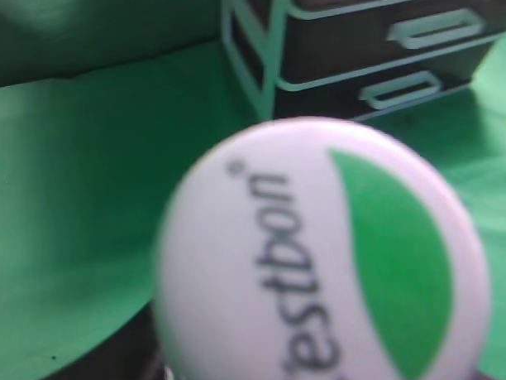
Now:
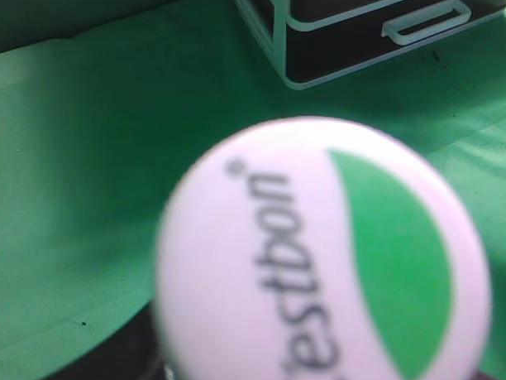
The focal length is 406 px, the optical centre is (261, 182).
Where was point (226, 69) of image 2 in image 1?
[216, 118]
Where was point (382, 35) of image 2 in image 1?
[359, 98]
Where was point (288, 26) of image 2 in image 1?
[276, 86]
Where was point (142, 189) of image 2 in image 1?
[127, 226]
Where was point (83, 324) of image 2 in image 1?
[53, 357]
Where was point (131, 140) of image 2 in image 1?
[120, 178]
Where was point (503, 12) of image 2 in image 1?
[469, 85]
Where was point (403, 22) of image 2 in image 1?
[380, 89]
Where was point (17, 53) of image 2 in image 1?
[16, 88]
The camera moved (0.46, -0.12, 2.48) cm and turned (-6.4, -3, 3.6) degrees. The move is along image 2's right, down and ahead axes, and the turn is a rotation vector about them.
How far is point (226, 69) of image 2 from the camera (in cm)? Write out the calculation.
Match in image 1: (216, 118)
Lens distortion: small
With the camera's turn undone = (216, 118) rotated by (6.4, 3, -3.6) degrees = (231, 73)
Parallax in x = 231 - 226 = 5 px, too small to triangulate
Depth: about 54.2 cm
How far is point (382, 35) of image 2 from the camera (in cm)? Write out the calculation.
Match in image 1: (359, 98)
Lens distortion: small
With the camera's turn undone = (359, 98) rotated by (6.4, 3, -3.6) degrees = (378, 41)
Parallax in y = 41 - 35 = 6 px, too small to triangulate
Depth: about 49.8 cm
